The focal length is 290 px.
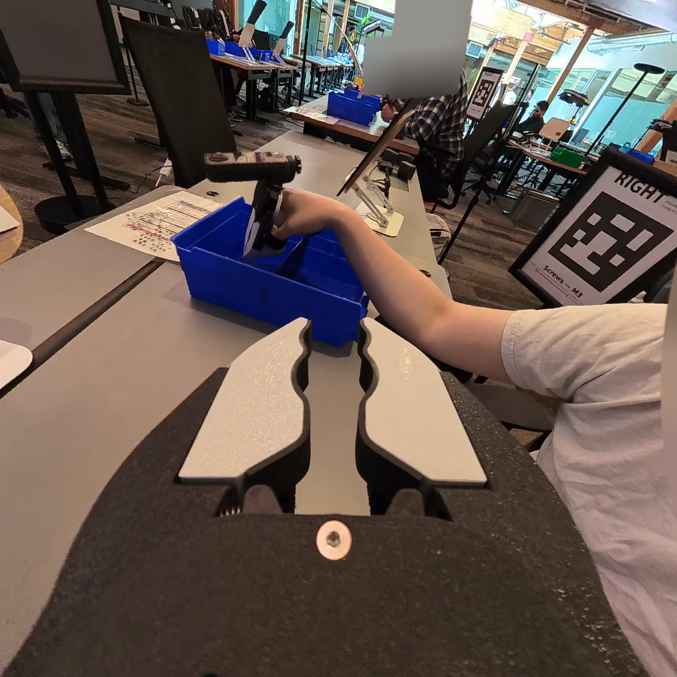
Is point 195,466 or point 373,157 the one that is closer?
point 195,466

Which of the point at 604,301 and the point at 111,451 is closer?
the point at 111,451

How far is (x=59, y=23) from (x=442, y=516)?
1017 mm

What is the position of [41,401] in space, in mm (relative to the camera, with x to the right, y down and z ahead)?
(-317, 67, 303)

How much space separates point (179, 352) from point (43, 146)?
10.531 ft

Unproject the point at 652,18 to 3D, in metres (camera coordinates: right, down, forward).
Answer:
(4.351, -4.441, 4.019)

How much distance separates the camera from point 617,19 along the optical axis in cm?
448.6

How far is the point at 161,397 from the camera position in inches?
13.35

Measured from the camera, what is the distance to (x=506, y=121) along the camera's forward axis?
1.743 m

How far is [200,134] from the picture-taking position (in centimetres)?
109.0

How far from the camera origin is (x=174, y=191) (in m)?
0.710

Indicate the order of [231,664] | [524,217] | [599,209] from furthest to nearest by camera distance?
[524,217]
[599,209]
[231,664]

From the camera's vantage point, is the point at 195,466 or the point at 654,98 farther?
the point at 654,98

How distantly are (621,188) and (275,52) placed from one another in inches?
214.43

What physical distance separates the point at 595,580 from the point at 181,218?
76.3 cm

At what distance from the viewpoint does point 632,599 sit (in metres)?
0.268

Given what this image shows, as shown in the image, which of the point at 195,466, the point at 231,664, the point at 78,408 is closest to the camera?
the point at 231,664

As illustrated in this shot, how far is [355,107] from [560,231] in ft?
5.141

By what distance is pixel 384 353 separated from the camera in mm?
104

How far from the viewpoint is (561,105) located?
184.78 inches

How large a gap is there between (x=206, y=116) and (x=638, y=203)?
1.374m

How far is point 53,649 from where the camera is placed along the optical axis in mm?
40

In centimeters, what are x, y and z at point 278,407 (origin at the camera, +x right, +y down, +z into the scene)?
(-1.7, 1.9, 8.0)
